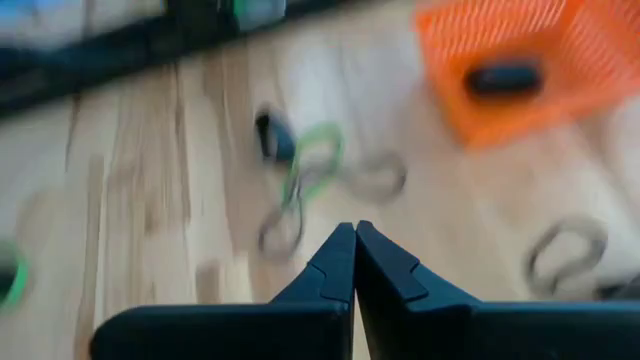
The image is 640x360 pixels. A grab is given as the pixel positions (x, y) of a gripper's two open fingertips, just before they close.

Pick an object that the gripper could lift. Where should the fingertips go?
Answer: [[452, 86], [553, 81]]

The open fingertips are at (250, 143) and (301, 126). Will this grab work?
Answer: Yes

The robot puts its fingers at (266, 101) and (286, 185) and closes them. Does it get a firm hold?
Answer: Yes

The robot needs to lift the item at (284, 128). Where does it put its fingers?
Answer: [[251, 147], [304, 131]]

